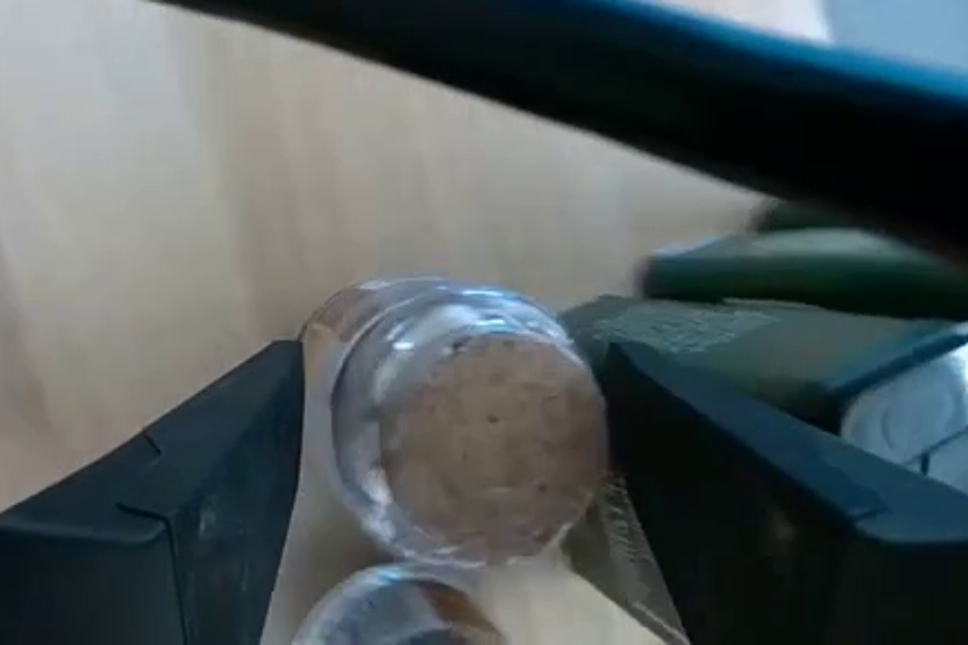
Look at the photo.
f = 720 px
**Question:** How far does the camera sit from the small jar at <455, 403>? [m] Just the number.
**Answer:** 0.093

